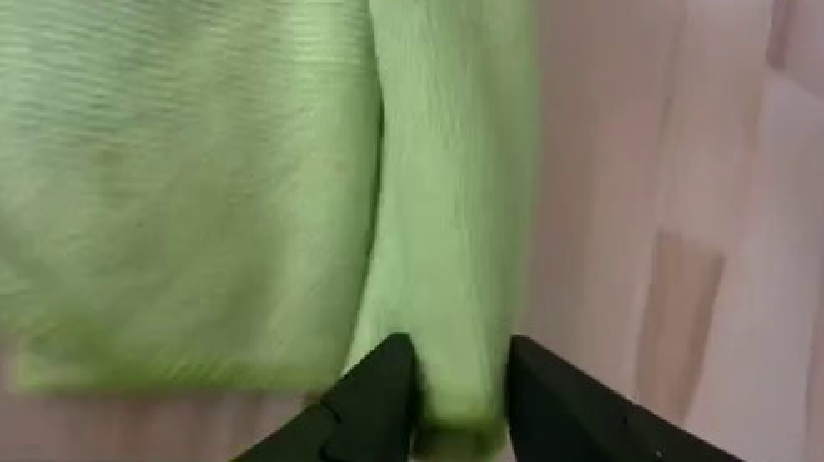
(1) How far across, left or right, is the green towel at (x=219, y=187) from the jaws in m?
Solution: Left by 0.048 m
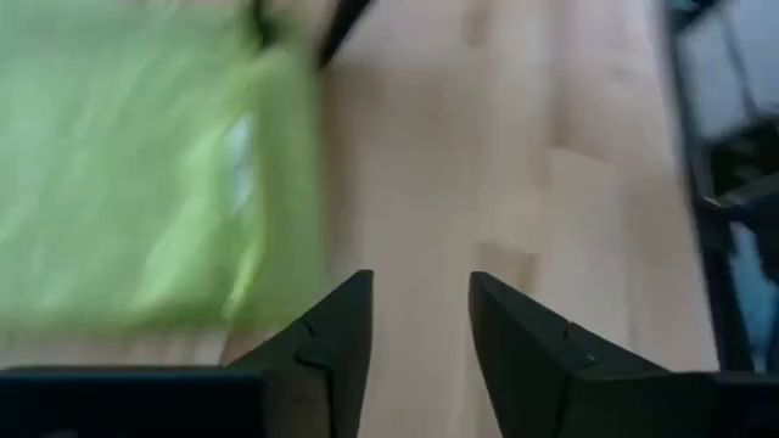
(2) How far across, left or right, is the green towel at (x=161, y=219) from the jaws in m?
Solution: Left by 0.097 m
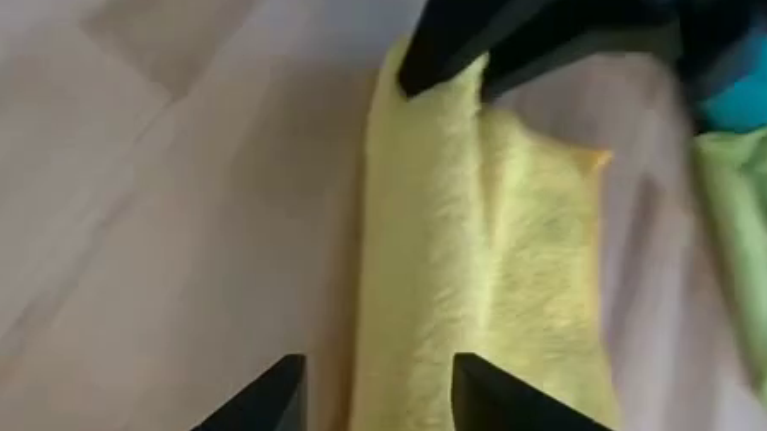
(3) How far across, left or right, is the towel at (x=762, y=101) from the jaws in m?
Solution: Right by 0.212 m
